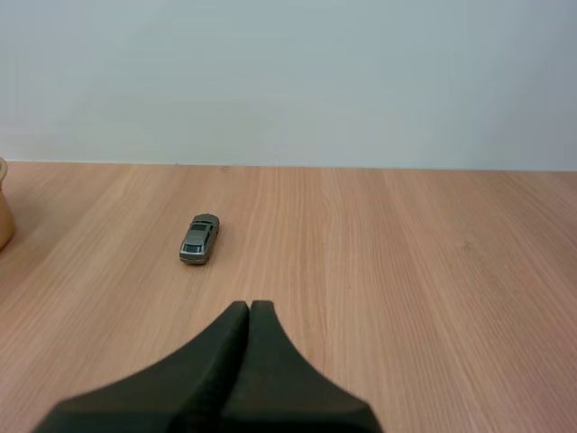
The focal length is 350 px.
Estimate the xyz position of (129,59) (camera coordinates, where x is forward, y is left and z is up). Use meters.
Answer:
(0.409, 0.191, 0.189)

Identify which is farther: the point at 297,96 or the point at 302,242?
the point at 297,96

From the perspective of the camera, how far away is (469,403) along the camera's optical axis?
0.713 ft

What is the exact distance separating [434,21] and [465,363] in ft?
1.131

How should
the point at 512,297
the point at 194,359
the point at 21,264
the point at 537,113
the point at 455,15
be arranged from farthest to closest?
1. the point at 537,113
2. the point at 455,15
3. the point at 21,264
4. the point at 512,297
5. the point at 194,359

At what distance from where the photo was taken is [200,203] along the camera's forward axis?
410 millimetres

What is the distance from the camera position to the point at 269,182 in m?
0.451

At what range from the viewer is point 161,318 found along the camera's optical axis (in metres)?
0.272

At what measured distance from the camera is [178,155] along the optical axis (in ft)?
1.591

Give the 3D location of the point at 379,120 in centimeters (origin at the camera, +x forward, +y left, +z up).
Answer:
(44.4, -11.3, 12.7)

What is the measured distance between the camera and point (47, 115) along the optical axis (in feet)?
1.495

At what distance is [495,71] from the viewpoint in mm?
404

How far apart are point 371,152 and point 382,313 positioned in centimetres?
25.9

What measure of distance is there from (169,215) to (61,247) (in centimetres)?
10.7

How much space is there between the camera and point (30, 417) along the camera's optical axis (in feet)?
0.690

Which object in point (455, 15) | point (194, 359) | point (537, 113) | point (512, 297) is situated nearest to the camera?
point (194, 359)

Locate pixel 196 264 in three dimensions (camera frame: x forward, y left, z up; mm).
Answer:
(323, 87, -41)

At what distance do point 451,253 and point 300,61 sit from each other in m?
0.268

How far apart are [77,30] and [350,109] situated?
0.328 metres

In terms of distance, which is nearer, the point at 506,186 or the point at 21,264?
the point at 21,264

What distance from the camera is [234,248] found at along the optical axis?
342 millimetres

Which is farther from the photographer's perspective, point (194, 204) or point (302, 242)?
point (194, 204)

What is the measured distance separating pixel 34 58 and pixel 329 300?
0.442 metres
